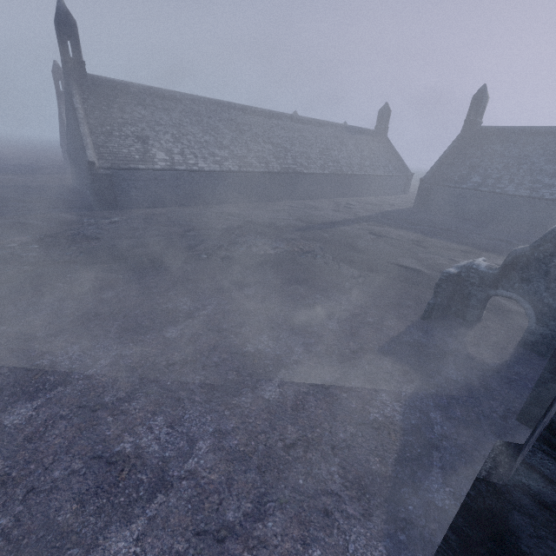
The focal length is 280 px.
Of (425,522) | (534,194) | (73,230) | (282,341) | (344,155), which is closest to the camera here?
(425,522)

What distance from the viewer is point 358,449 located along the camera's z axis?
502 centimetres

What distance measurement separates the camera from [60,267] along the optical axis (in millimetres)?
10914

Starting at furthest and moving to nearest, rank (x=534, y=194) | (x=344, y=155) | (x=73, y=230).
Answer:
(x=344, y=155) > (x=534, y=194) > (x=73, y=230)

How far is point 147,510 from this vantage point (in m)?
3.96

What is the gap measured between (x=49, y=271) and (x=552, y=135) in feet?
135

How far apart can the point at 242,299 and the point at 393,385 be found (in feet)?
17.6

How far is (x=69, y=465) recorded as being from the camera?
174 inches

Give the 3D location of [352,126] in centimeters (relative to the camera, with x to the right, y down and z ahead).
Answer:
(1110, -2266, 4156)

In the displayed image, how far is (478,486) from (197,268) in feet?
36.0

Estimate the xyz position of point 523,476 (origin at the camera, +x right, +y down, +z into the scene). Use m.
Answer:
(1.93, 1.56, 2.18)

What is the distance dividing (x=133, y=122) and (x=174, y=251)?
15.2 m

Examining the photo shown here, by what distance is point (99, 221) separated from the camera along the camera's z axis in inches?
680

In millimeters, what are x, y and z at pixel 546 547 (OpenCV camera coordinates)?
(2090, 2104, 2168)

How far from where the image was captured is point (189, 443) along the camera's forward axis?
4.89 meters

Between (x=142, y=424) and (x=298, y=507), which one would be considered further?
(x=142, y=424)

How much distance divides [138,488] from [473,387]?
7.26 metres

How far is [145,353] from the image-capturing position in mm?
6875

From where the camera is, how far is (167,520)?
387cm

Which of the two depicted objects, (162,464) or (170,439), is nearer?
(162,464)

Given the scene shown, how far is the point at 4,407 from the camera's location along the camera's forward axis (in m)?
5.23

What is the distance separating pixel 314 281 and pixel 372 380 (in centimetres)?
544
